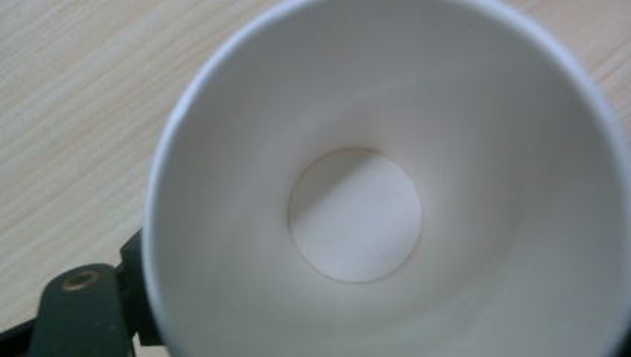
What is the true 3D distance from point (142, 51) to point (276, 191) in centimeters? Just about 11.0 centimetres.
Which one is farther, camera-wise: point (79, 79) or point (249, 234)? Point (79, 79) is more distant.
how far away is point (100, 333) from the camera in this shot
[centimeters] Roughly 5.0 centimetres.
